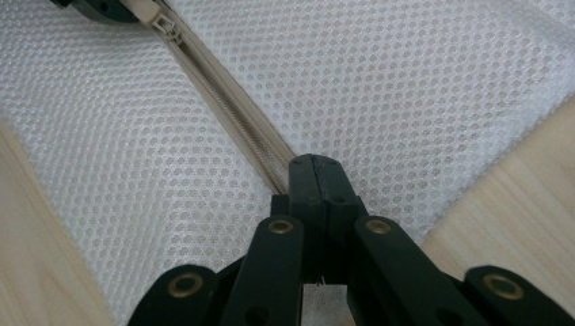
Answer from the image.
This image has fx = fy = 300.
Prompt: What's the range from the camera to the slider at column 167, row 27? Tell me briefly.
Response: The slider at column 167, row 27 sits 5.2 inches from the camera.

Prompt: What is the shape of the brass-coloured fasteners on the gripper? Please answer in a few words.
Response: Round, like rings

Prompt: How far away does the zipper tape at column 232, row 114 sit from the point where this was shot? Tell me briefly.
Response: Measured from the camera, the zipper tape at column 232, row 114 is 4.3 inches away.

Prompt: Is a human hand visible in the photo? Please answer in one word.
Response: No

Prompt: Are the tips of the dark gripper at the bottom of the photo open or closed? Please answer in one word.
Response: Closed

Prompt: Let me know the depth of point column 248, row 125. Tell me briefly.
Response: Point column 248, row 125 appears at a camera distance of 4.2 inches.

